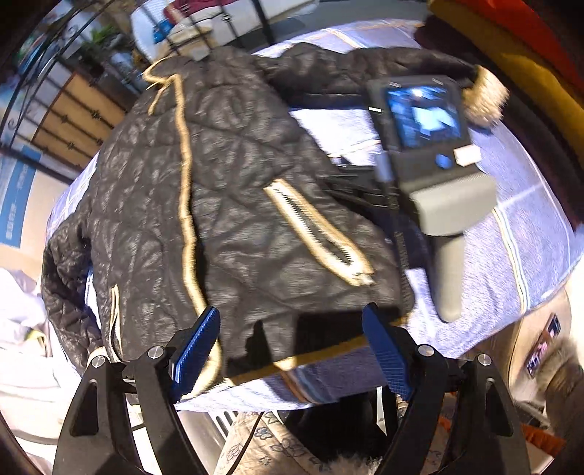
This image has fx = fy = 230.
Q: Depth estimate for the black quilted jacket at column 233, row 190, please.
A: The range from the camera to the black quilted jacket at column 233, row 190 is 9.2 in.
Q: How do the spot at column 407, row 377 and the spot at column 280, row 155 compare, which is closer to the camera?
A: Weighing the spot at column 407, row 377 against the spot at column 280, row 155 for camera distance, the nearer is the spot at column 407, row 377.
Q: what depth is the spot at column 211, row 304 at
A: The photo places the spot at column 211, row 304 at a depth of 7.9 in.
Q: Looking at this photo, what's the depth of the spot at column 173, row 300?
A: From the lens, the spot at column 173, row 300 is about 8.1 in away.
